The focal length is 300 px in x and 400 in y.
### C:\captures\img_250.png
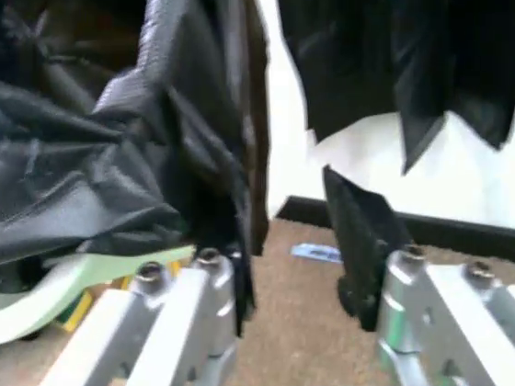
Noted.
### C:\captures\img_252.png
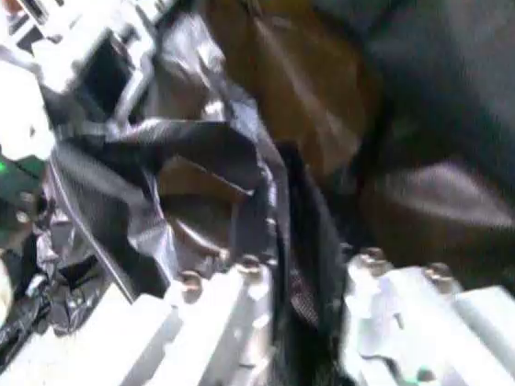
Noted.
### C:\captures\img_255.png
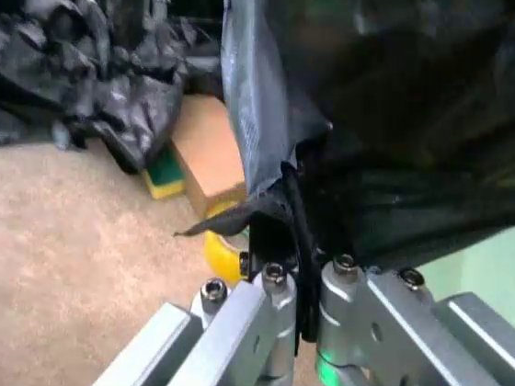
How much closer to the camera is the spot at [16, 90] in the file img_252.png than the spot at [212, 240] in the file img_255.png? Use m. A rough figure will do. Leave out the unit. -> 0.37
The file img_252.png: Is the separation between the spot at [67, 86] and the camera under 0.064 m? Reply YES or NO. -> NO
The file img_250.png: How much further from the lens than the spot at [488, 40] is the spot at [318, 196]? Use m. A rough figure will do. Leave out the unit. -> 0.30
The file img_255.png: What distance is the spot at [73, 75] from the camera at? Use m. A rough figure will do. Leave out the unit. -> 0.59
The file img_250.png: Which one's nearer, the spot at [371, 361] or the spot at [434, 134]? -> spot at [434, 134]
